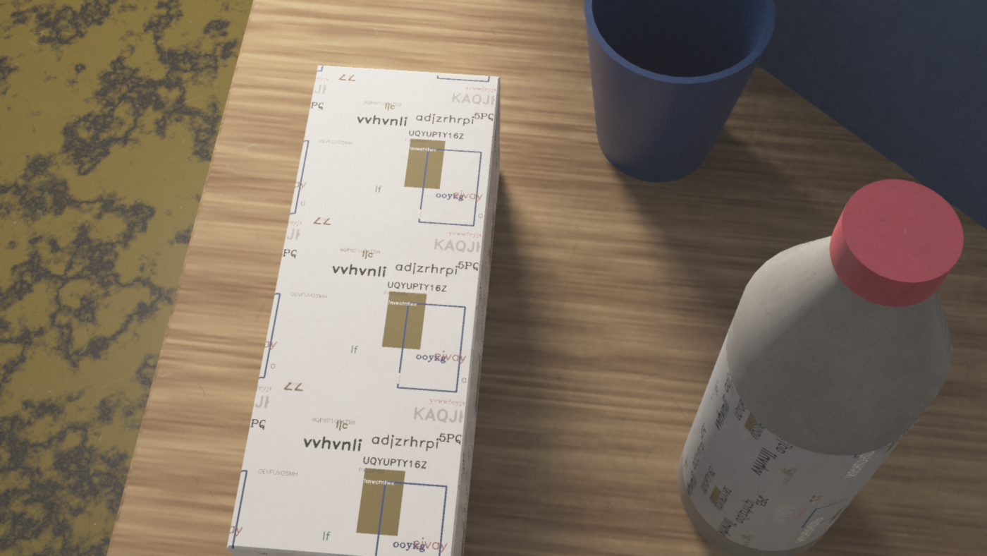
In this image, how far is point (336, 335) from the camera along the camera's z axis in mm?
428

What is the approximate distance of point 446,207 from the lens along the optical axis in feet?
1.49

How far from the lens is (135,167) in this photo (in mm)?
1265

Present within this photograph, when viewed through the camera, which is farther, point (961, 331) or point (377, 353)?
point (961, 331)

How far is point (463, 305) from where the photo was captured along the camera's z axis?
0.43 metres

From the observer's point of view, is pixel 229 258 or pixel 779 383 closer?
pixel 779 383

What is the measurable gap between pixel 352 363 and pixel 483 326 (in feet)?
0.28

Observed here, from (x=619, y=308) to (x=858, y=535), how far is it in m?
0.13

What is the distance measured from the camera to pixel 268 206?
532 mm

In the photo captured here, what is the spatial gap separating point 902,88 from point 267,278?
27.9 cm

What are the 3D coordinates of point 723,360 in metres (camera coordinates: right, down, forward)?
(0.071, 0.026, 0.375)

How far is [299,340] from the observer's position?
1.401ft

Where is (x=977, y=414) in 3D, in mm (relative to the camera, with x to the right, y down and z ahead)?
(193, 55, 484)

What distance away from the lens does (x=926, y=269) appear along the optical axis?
297 millimetres

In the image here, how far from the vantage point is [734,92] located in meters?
0.48

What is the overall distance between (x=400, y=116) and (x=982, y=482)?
26.8 cm

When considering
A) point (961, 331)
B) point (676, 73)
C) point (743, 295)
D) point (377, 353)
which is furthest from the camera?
point (676, 73)
